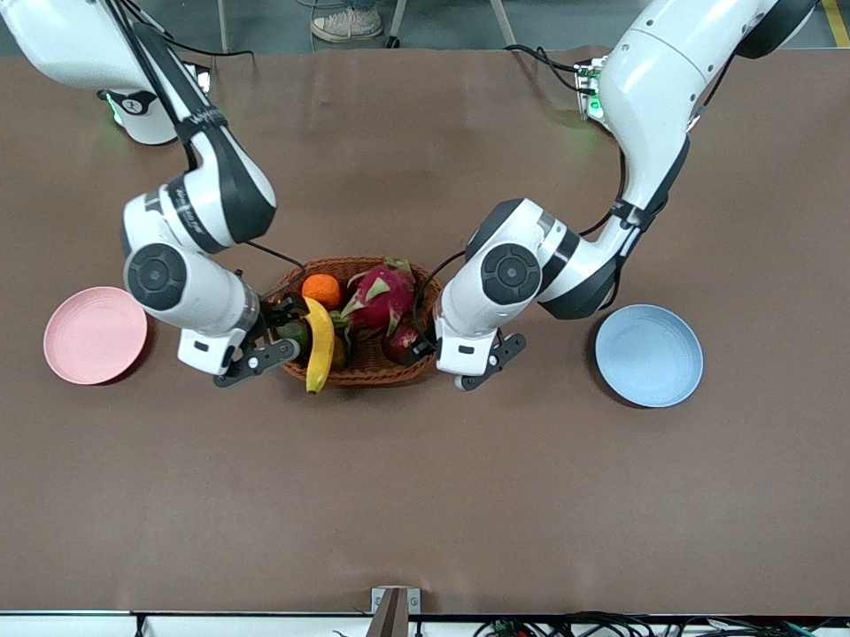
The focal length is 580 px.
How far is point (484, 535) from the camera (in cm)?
99.8
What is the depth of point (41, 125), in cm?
131.6
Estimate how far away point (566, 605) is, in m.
0.96
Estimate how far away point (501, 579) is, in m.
0.97
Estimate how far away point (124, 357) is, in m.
1.12
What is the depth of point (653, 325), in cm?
112.0
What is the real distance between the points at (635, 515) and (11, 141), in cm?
149.8
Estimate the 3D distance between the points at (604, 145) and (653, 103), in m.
0.69
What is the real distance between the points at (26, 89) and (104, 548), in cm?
104.8
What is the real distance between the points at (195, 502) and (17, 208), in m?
0.75
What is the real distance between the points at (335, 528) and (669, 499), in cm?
58.3
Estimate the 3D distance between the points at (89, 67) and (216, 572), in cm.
78.9
